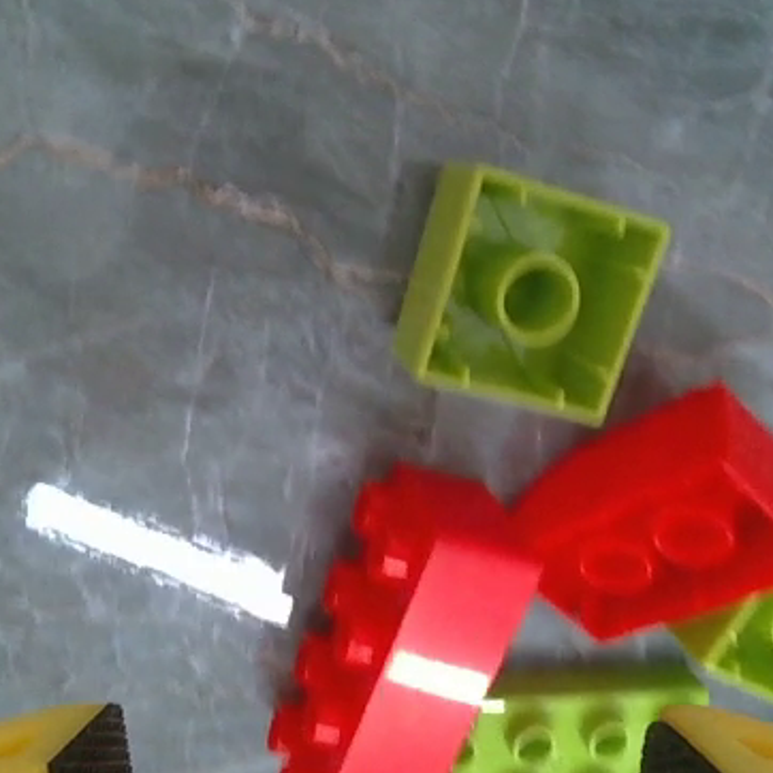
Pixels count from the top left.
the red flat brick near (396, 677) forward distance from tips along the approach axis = 33 mm
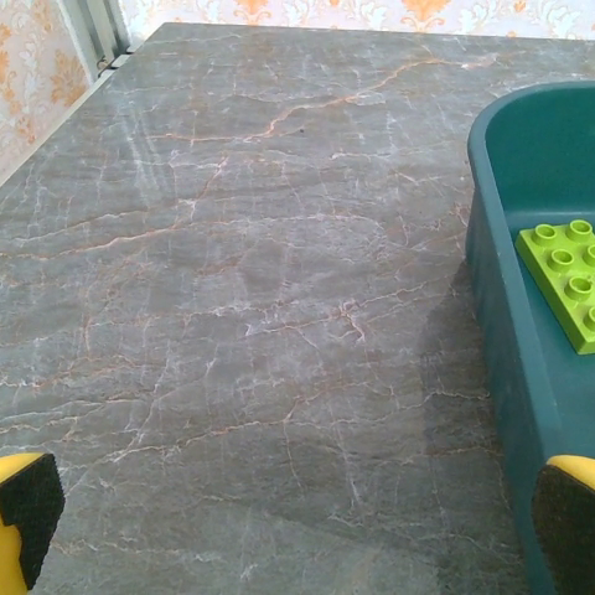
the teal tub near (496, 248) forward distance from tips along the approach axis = 68 mm
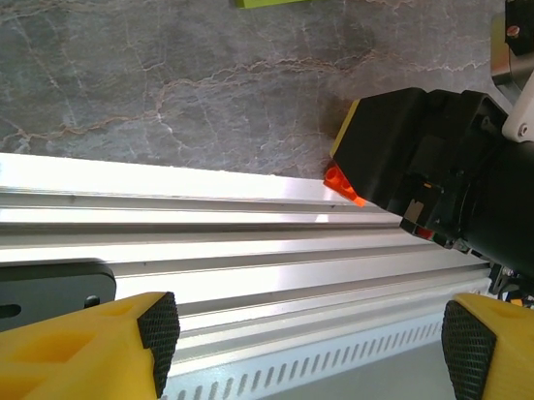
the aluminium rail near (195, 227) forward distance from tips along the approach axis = 105 mm
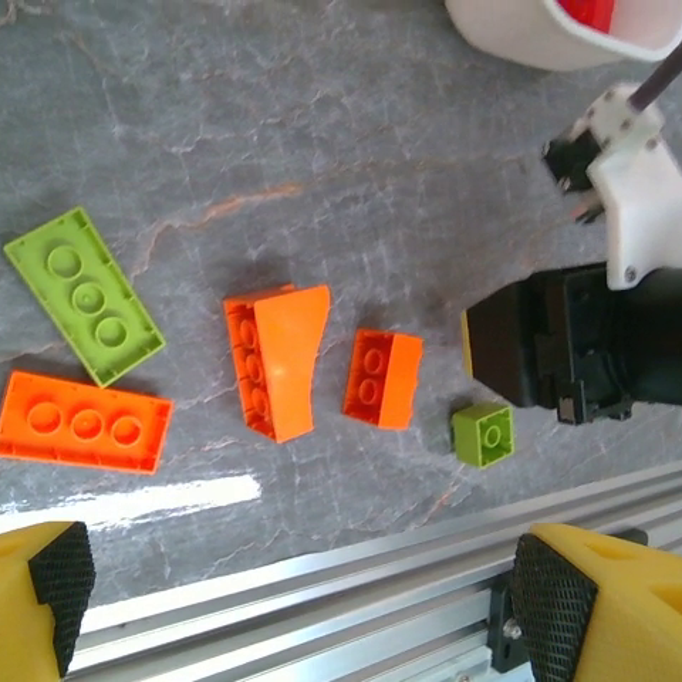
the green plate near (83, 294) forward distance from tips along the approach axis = 133 mm
